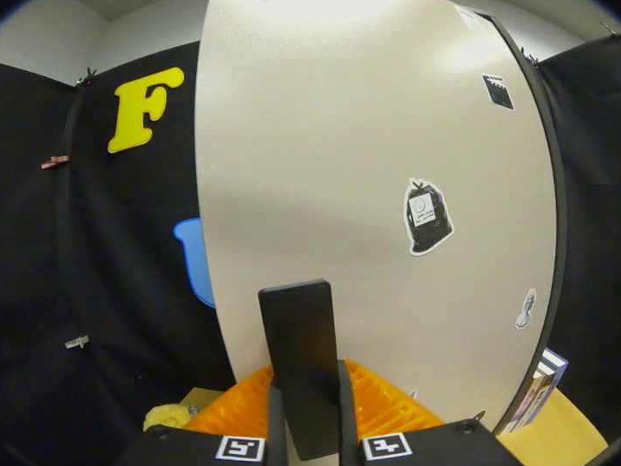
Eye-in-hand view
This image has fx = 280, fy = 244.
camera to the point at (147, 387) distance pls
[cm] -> 71.6
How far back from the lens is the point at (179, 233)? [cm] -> 70.8
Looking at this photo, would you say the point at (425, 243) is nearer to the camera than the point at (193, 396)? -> yes
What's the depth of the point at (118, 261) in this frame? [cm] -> 70.1
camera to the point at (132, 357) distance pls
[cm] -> 70.4
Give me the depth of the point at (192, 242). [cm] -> 70.8
